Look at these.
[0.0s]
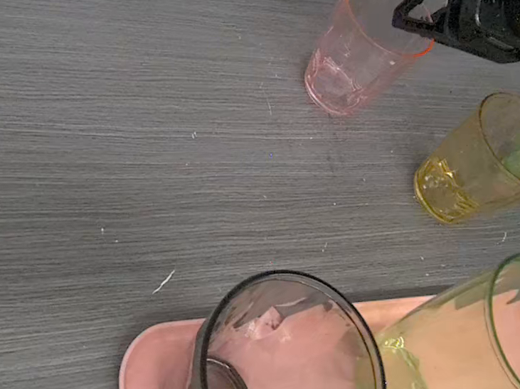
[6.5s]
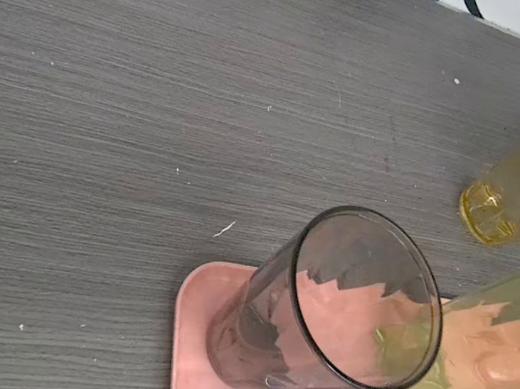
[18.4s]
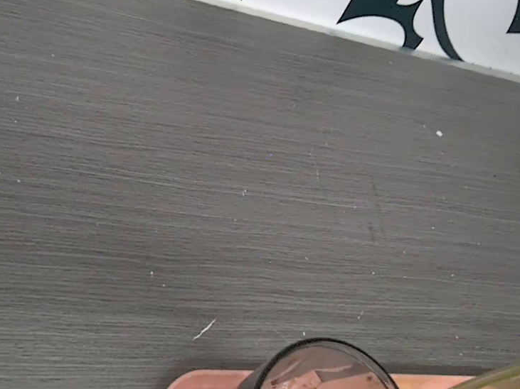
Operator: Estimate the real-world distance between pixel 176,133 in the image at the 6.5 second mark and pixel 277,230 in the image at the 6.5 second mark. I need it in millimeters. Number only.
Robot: 110
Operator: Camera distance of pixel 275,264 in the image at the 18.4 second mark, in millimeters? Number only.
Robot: 404
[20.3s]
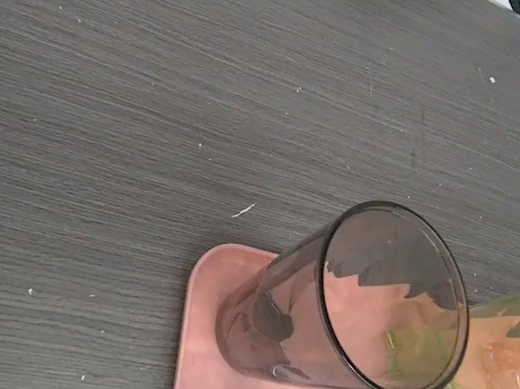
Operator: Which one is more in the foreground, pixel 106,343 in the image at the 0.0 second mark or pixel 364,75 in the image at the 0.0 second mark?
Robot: pixel 106,343 in the image at the 0.0 second mark
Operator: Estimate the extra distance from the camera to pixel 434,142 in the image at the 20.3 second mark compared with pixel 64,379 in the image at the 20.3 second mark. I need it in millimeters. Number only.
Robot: 230
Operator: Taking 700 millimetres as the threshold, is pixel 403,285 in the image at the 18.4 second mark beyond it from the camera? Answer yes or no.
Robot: No
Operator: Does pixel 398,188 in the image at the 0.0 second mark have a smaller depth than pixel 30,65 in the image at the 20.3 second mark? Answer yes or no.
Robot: No
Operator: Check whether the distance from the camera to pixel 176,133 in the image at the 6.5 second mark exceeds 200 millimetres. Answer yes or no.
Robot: Yes
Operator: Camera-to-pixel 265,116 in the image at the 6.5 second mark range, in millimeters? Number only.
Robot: 436
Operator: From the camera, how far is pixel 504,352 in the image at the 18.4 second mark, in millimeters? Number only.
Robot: 456
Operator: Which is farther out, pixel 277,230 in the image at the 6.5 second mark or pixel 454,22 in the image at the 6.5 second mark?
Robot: pixel 454,22 in the image at the 6.5 second mark
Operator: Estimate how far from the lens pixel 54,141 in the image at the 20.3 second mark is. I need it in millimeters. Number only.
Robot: 307
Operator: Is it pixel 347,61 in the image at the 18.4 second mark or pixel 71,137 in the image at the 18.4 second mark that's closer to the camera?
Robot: pixel 71,137 in the image at the 18.4 second mark
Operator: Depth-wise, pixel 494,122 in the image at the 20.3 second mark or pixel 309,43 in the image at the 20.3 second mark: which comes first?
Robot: pixel 309,43 in the image at the 20.3 second mark
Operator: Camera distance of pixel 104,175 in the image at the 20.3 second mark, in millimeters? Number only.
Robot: 317
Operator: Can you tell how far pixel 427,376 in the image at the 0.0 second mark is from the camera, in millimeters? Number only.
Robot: 293
